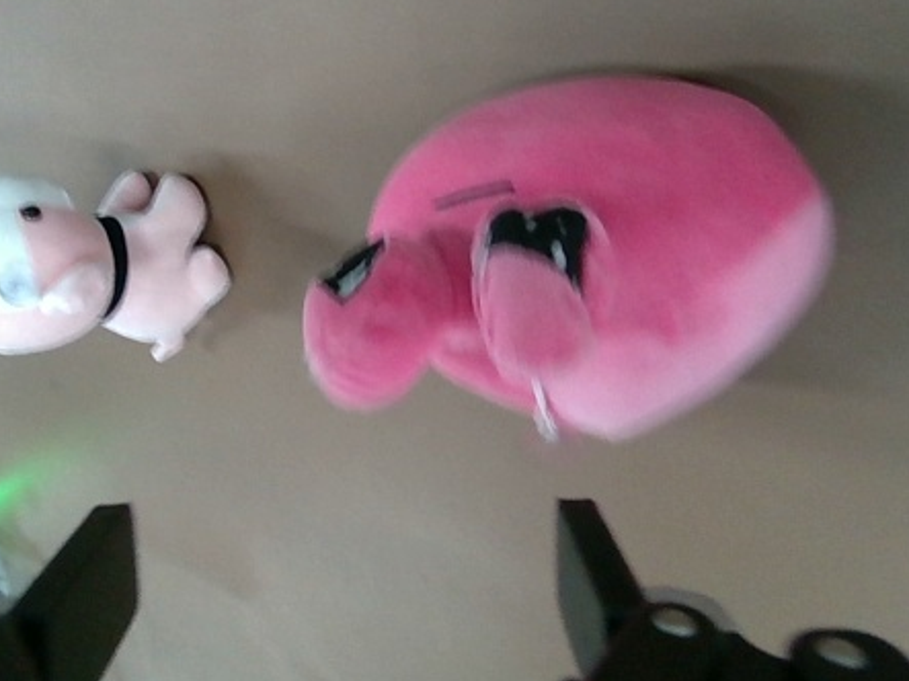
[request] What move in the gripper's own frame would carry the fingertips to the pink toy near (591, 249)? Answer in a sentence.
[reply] The displacement from the fingertips to the pink toy near (591, 249) in the end-effector frame is 6.8 cm right, 4.6 cm up and 7.6 cm forward.
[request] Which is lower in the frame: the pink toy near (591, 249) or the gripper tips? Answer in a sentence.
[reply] The gripper tips are lower in the frame.
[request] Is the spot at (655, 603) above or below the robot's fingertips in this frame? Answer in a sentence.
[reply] The spot at (655, 603) appears below the robot's fingertips in the frame.
